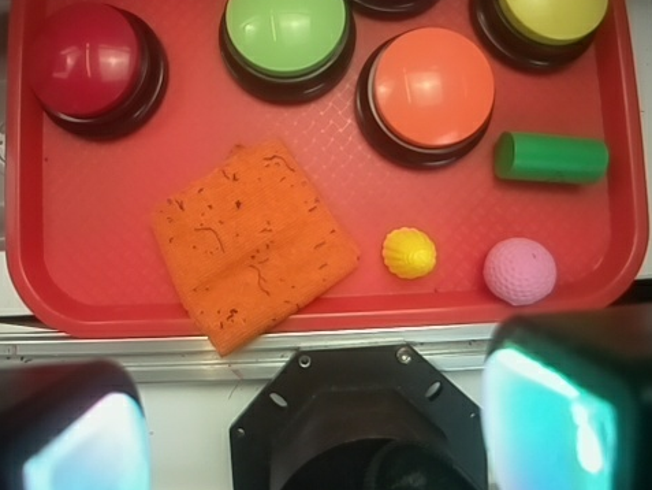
Question: How far off is the point at (x=546, y=17) from the point at (x=161, y=273)? Report lengths in centimetres. Leave out the unit.
Answer: 28.9

Question: How far off is the point at (x=189, y=262) from the point at (x=17, y=303)? Report lengths in centimetres. Leave out the unit.
Answer: 13.2

Question: How far off is the point at (x=41, y=74) from the point at (x=29, y=311)? Report lengths in centimetres. Leave out the unit.
Answer: 15.5

Question: Depth estimate for the point at (x=41, y=74), please. Report lengths in centimetres. Leave out the unit.
Answer: 26.6

